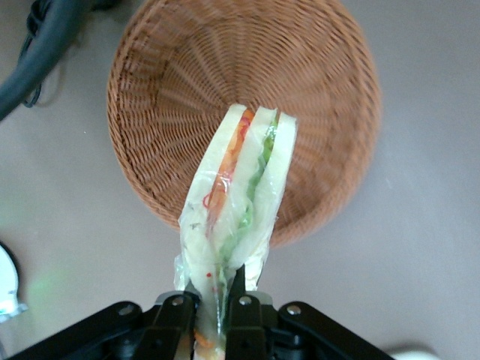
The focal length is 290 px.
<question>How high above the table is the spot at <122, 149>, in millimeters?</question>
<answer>It's 52 mm up.</answer>
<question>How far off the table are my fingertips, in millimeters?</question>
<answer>The drop is 214 mm.</answer>
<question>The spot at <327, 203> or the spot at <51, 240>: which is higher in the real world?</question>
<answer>It's the spot at <327, 203>.</answer>
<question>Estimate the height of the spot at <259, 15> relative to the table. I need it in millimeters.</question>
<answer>It's 16 mm up.</answer>
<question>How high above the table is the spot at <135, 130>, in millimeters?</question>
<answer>It's 34 mm up.</answer>
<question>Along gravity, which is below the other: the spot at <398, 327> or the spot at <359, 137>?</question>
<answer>It's the spot at <398, 327>.</answer>
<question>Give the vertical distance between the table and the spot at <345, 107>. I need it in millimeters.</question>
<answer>It's 31 mm up.</answer>
